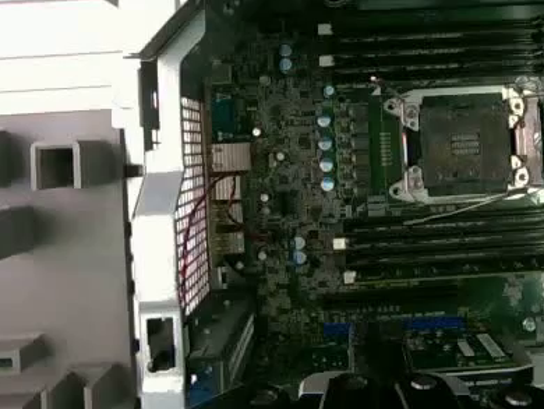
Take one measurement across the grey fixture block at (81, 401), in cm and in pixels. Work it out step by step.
True size: about 5.4 cm
Edges: (42, 405), (126, 397)
Size in pixels = sqrt((126 - 42)^2 + (405 - 397)^2) = 84 px
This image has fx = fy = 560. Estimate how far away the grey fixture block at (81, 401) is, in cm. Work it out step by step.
Distance = focal length * true size / size in pixels = 560 * 5.4 / 84 = 36.0 cm
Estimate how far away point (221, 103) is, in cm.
35.5
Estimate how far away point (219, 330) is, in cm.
28.7
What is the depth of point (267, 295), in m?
0.360
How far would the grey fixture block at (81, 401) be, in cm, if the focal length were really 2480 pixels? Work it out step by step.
Distance = focal length * true size / size in pixels = 2480 * 5.4 / 84 = 159.4 cm
